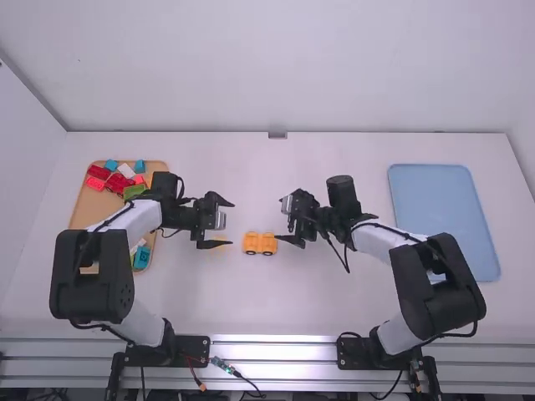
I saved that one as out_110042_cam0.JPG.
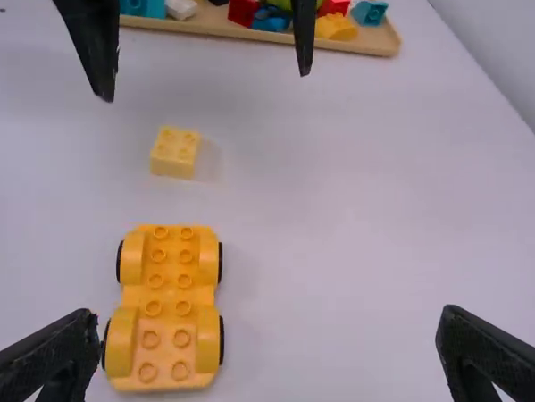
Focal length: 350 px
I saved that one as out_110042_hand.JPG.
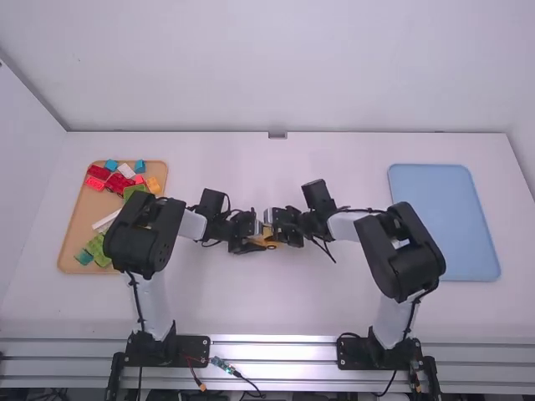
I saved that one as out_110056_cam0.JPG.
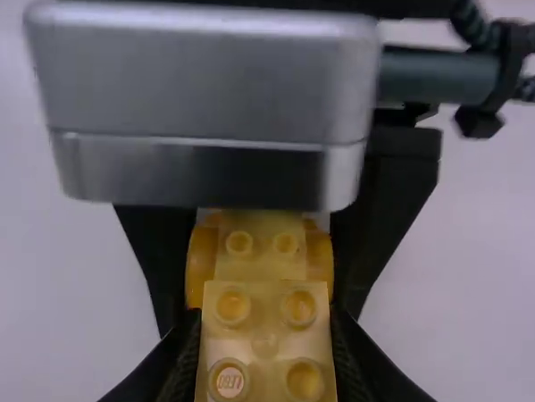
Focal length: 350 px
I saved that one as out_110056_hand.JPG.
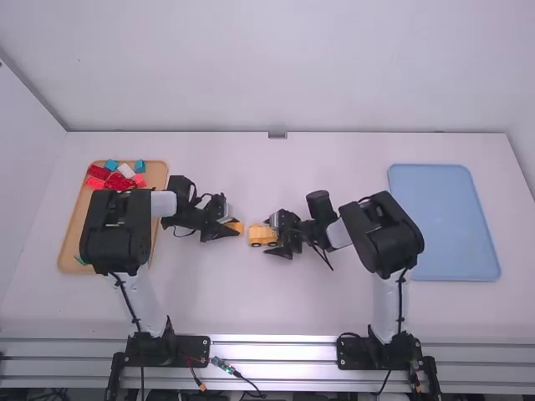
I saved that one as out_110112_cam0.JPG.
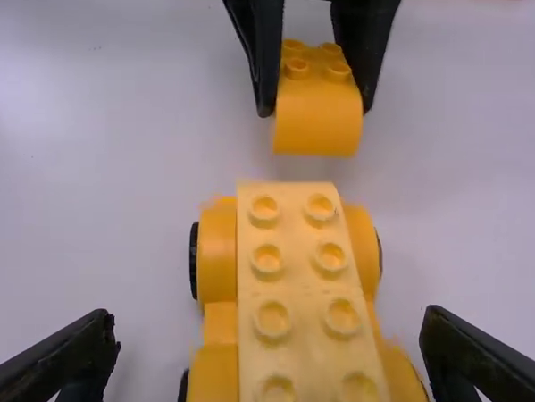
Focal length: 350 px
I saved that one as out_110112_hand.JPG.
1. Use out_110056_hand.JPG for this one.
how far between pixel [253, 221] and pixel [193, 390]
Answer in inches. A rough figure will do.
2
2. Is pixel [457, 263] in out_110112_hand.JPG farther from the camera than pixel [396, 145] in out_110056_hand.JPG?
Yes.
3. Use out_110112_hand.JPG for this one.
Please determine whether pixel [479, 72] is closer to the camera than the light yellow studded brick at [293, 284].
No.
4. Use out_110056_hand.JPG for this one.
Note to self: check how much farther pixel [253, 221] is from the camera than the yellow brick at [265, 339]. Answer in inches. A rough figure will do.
1
